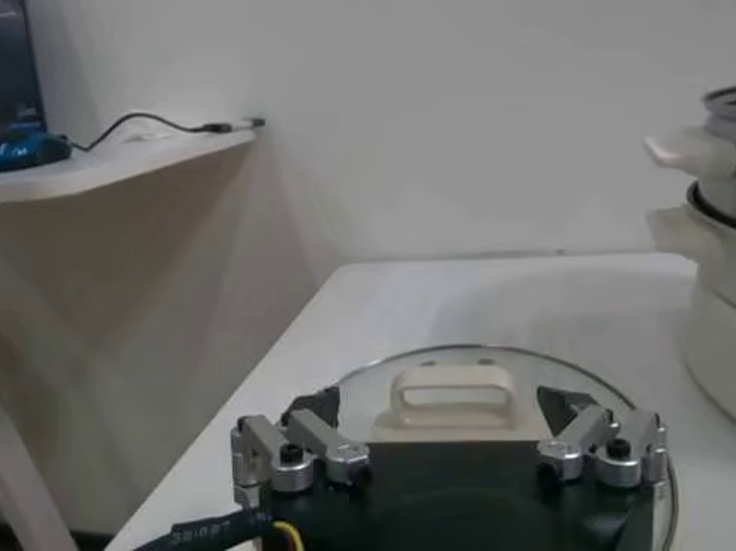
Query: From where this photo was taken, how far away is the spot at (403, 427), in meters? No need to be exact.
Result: I'd say 0.35m.
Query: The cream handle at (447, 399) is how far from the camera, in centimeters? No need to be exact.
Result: Somewhere near 34cm.
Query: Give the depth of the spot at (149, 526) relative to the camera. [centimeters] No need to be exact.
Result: The camera is 33cm from the spot at (149, 526).
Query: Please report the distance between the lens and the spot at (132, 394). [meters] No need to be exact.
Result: Around 0.97m.
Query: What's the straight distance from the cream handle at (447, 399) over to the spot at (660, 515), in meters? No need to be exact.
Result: Estimated: 0.15m.
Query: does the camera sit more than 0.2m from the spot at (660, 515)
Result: Yes
